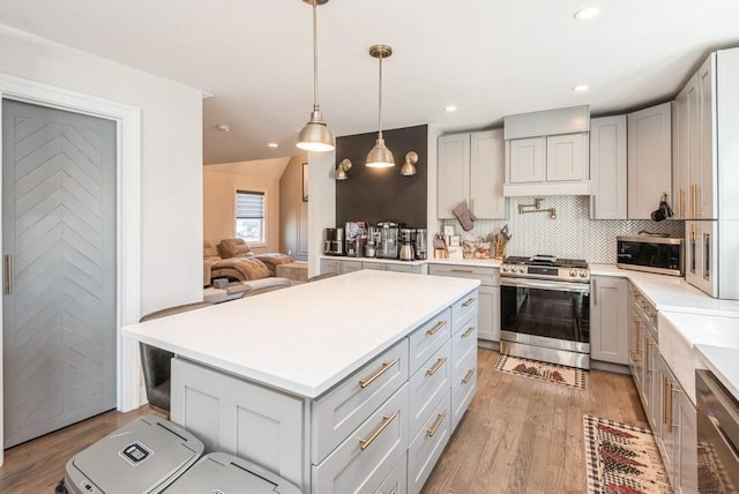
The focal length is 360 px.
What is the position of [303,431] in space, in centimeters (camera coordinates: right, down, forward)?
(-19, 52, 103)

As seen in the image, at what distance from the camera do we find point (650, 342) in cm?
225

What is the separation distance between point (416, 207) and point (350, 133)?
4.29 feet

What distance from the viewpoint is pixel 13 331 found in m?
2.15

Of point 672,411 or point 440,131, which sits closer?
point 672,411

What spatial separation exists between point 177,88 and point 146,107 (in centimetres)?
33

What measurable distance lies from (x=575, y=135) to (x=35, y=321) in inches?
179

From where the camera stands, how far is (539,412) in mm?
2625

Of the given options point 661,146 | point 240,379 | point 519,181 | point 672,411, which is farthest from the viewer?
point 519,181

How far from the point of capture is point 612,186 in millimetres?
3492

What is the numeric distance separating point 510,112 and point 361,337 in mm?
3207

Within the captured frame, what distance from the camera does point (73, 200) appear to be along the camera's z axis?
2.37m

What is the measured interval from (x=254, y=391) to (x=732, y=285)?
2.75 meters

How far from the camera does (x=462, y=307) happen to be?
2.31 meters

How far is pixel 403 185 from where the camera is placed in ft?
14.6

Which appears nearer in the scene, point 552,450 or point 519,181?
point 552,450

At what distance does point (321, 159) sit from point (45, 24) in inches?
122

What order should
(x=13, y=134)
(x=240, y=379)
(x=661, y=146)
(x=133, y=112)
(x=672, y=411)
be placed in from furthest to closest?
1. (x=661, y=146)
2. (x=133, y=112)
3. (x=13, y=134)
4. (x=672, y=411)
5. (x=240, y=379)

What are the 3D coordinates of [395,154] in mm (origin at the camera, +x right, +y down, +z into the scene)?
(319, -1141, 4457)

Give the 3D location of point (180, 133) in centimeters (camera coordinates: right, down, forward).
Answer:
(-149, -90, 287)

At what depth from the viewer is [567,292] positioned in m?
3.36

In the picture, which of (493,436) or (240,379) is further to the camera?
(493,436)

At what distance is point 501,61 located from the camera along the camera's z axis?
2.50 meters
